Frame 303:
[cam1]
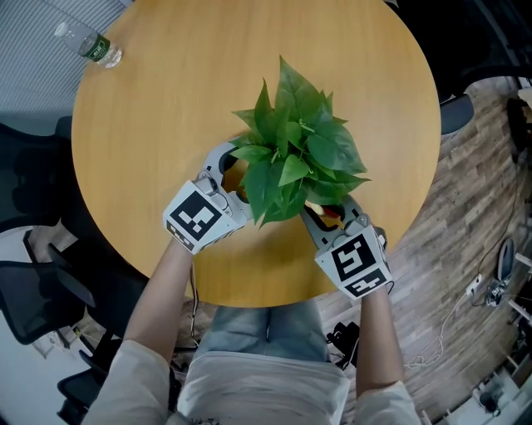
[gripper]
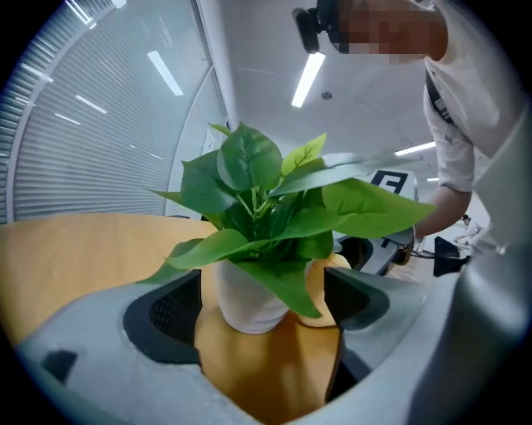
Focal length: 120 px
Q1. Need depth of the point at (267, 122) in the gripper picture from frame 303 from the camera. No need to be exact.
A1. About 3.1 meters from the camera.

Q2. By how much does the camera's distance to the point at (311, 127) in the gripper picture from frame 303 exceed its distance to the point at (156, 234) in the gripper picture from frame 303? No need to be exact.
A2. The point at (311, 127) in the gripper picture from frame 303 is farther by 2.6 meters.

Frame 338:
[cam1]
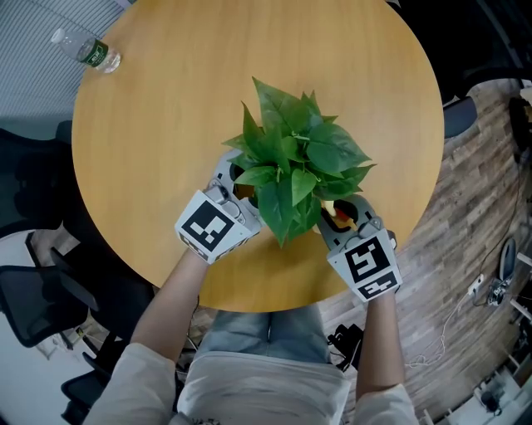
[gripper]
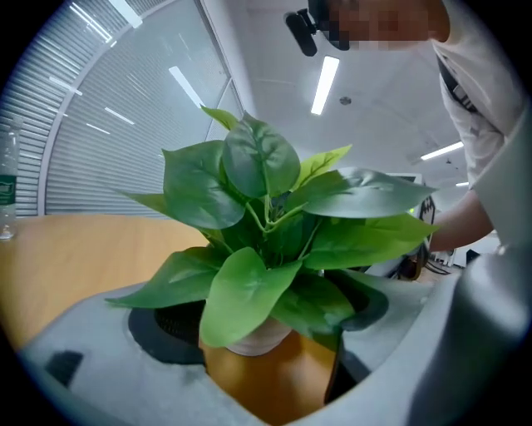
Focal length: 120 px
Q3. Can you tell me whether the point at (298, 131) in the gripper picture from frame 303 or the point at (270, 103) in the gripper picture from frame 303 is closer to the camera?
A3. The point at (270, 103) in the gripper picture from frame 303 is nearer.

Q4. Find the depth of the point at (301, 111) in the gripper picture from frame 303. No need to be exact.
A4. It's about 2.5 meters away.

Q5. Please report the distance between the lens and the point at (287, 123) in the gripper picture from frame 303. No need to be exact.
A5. Roughly 3.0 meters.

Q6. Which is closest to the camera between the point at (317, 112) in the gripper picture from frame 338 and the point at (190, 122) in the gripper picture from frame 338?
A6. The point at (190, 122) in the gripper picture from frame 338, it seems.

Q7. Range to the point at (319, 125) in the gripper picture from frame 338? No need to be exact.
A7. About 2.7 meters from the camera.

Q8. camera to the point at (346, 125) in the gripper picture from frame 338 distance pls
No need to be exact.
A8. Depth: 2.4 meters.

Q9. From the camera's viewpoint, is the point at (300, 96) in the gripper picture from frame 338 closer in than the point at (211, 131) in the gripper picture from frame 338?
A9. no

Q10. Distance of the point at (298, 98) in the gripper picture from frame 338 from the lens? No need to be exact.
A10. Somewhere near 2.1 meters.

